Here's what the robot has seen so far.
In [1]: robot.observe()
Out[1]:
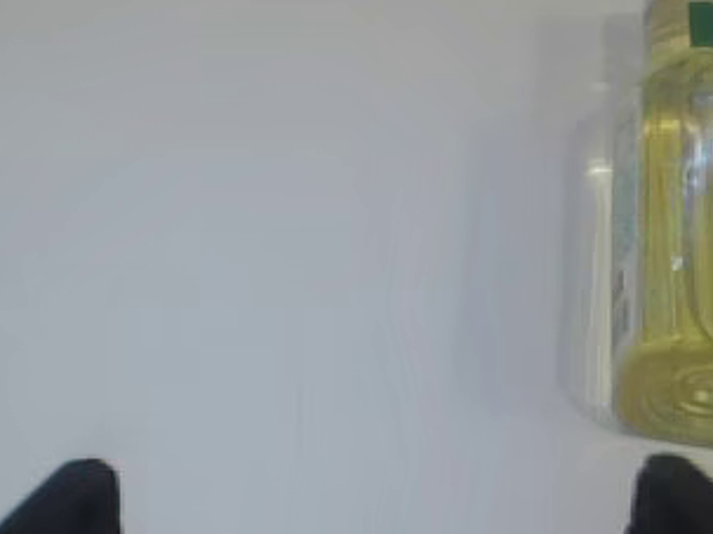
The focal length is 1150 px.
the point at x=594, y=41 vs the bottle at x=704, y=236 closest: The bottle at x=704, y=236
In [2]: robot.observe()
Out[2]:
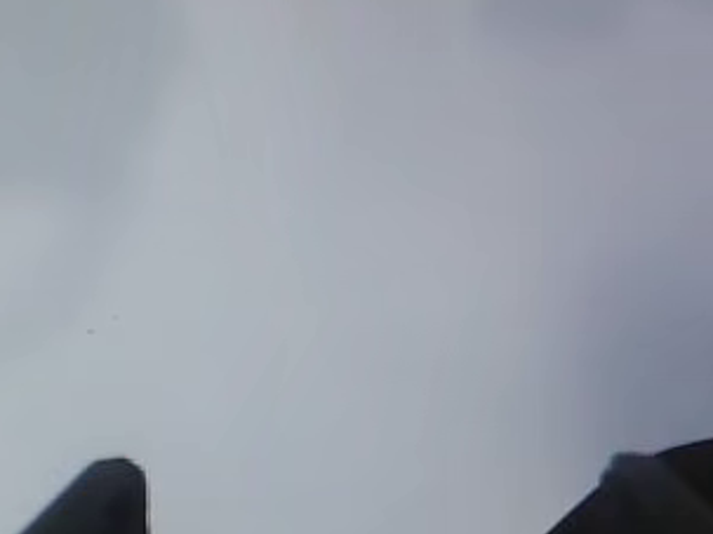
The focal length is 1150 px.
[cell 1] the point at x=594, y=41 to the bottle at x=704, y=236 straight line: 0.163 m
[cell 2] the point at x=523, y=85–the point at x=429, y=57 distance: 0.022 m
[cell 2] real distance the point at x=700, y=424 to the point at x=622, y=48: 0.093 m
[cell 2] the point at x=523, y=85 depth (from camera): 0.251 m
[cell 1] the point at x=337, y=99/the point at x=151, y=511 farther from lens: The point at x=337, y=99
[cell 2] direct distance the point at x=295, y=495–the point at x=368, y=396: 0.028 m
